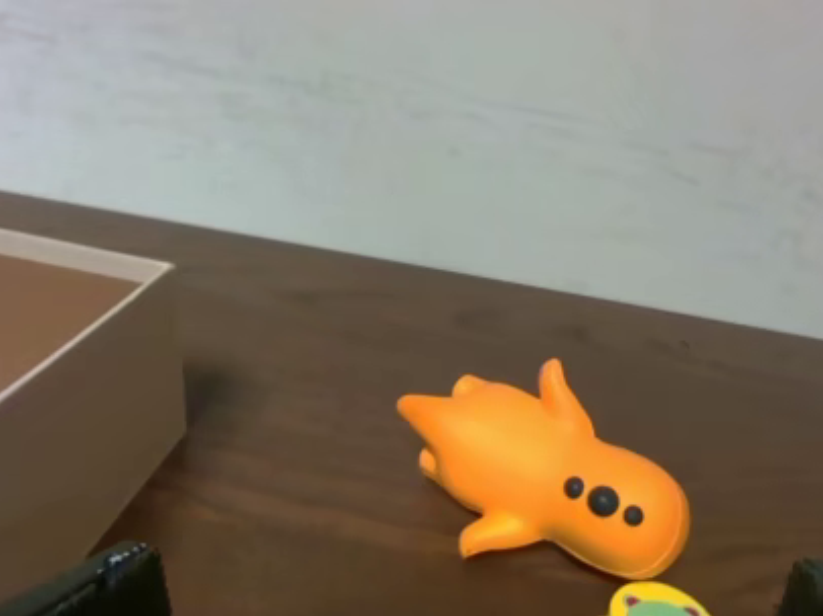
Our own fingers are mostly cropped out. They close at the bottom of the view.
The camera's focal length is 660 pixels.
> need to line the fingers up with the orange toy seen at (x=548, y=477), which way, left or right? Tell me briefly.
Right, that's it.
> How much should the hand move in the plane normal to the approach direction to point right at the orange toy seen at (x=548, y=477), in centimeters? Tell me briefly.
Go 3.6 centimetres right and 10.5 centimetres down.
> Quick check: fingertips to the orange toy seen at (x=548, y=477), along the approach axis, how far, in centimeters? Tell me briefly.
Around 18.6 centimetres forward.
